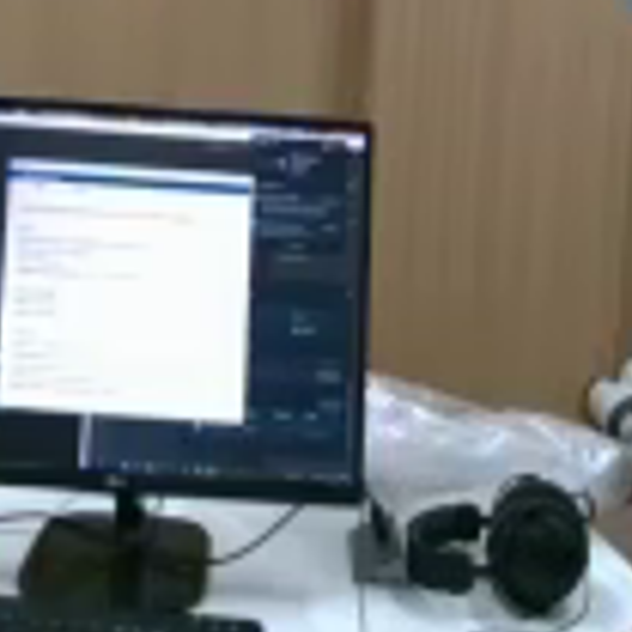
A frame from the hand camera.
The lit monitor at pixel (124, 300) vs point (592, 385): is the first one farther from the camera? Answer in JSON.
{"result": false}

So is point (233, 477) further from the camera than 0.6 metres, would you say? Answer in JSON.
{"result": true}

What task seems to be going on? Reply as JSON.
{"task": "unclear; no object is being handled, the view just shows a desk"}

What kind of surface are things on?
They are on a white desk or tabletop in front of a tan, vertically lined backdrop.

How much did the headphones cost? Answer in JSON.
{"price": null, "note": "can't tell from the photo"}

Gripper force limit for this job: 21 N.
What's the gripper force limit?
21 N

